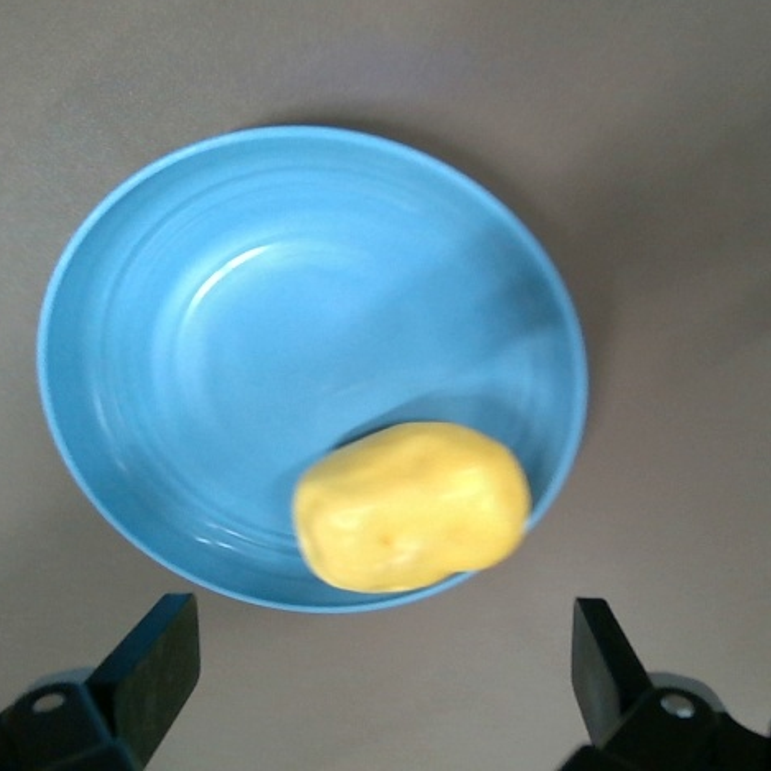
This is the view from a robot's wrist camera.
In reality, the potato is 6.0 cm wide.
In this image, the depth of the potato is roughly 22.2 cm.
At its longest, the potato measures roughly 8.8 cm.
Straight-line distance, the plate at pixel (x=232, y=311) to the potato at pixel (x=413, y=507): 10.0 cm.
The z-distance from the camera to the plate is 24.1 cm.
